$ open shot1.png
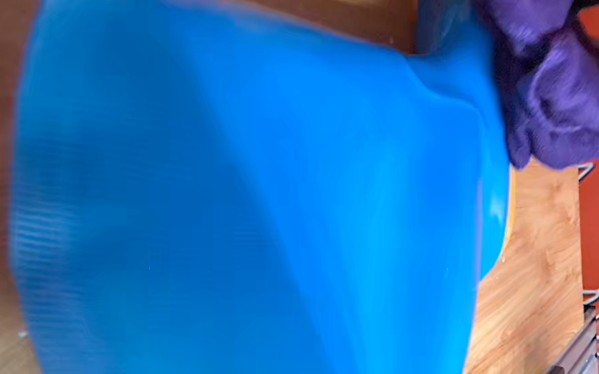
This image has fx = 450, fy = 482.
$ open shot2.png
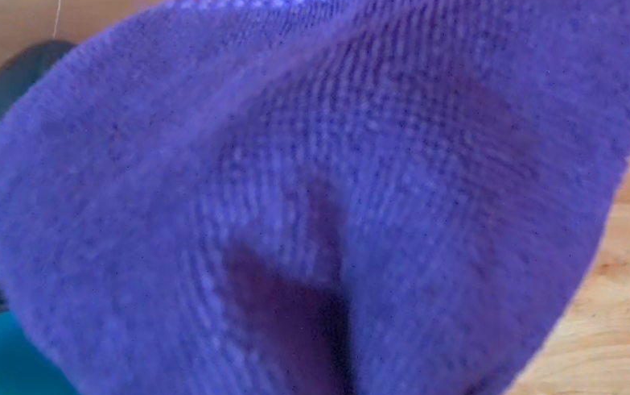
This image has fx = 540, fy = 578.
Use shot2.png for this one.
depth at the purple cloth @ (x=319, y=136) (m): 0.071
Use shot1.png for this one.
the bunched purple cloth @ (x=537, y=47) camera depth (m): 0.238
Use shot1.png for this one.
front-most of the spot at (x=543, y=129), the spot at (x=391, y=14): spot at (x=543, y=129)
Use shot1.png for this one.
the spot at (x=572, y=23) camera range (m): 0.240
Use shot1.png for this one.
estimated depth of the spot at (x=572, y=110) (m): 0.236
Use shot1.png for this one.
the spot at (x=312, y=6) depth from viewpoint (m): 0.257
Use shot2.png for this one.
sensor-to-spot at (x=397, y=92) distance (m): 0.070
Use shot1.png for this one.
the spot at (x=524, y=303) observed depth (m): 0.462
